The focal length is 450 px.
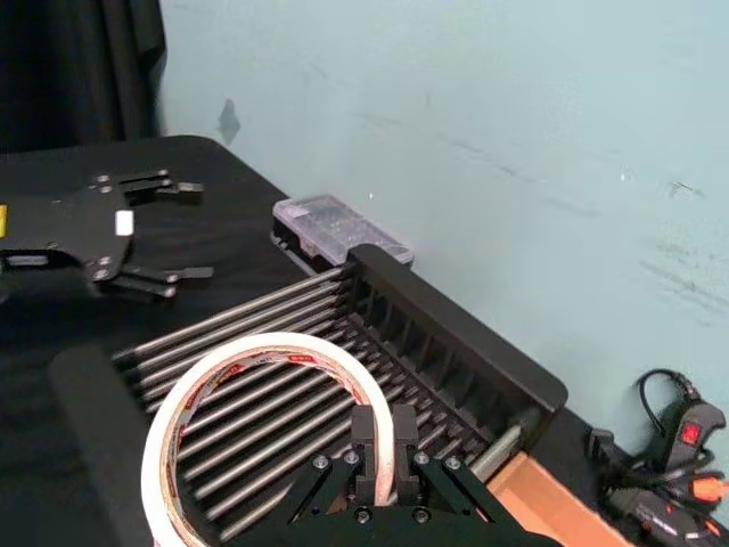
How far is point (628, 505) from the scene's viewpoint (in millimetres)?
320

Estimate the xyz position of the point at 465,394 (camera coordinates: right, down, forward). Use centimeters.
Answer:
(7.7, 9.1, 35.4)

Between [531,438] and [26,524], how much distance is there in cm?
32.5

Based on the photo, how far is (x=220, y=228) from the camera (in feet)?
1.857

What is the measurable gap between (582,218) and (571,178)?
0.033 m

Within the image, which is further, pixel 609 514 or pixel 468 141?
pixel 468 141

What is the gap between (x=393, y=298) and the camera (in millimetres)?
380

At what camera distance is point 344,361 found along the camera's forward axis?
0.185 meters

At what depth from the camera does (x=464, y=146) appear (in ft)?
1.369

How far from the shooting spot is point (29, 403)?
33.1 centimetres

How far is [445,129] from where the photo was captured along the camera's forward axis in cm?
42.8

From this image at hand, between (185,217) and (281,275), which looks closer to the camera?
(281,275)

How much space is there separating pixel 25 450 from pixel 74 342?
103 millimetres

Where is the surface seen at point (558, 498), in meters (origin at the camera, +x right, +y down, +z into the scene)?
(0.132, 0.150, 0.306)

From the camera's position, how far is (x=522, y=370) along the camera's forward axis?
0.319 m

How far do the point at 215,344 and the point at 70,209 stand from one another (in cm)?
13.8

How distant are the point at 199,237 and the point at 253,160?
0.227m

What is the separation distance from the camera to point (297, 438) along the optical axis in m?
0.332

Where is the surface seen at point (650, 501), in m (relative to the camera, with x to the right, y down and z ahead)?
(0.201, 0.157, 0.315)

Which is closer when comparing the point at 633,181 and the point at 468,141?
the point at 633,181

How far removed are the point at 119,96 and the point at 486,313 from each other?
2.695 feet

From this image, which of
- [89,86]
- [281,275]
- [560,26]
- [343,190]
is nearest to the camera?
[560,26]

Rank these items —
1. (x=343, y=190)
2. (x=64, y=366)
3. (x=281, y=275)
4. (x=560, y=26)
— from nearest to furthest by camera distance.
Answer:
(x=64, y=366) → (x=560, y=26) → (x=281, y=275) → (x=343, y=190)
